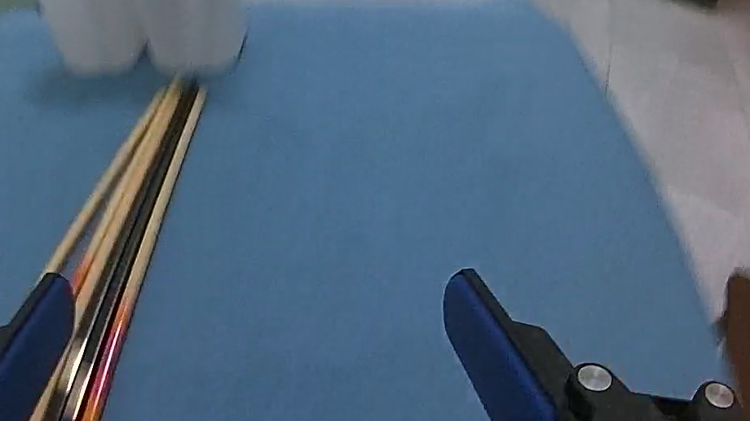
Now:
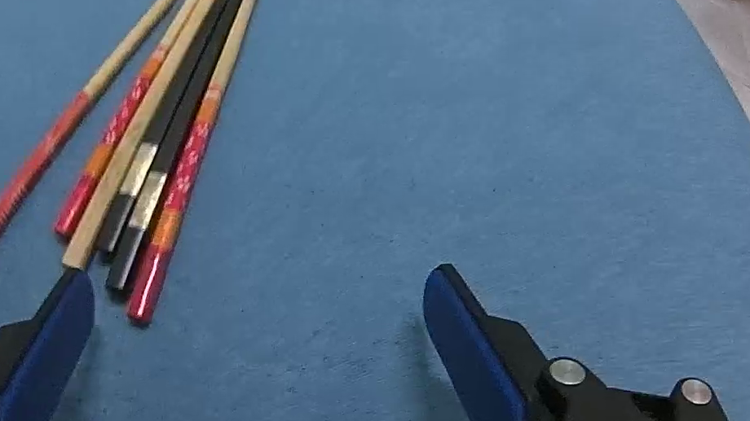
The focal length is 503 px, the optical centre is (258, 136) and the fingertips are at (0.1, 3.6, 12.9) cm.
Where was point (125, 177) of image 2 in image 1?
[61, 372]
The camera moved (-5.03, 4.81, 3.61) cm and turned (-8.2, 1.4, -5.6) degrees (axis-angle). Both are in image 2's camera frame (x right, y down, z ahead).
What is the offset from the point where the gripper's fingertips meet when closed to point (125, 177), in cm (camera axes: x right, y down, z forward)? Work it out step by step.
Same point in image 1: (61, 372)
Lens distortion: too large to triangulate
Estimated depth ≈ 15.4 cm
Right of the camera = (x - centre x) * depth / focal length = (125 - 258) * 15.4 / 503 = -4.1 cm
Down from the camera = (y - centre y) * depth / focal length = (177 - 136) * 15.4 / 503 = 1.3 cm
From the fingertips = (right, down, depth) - fingertips = (-4.1, 1.3, 15.4) - (0.1, 3.6, 12.9) = (-4.2, -2.3, 2.5) cm
Between the fingers? no
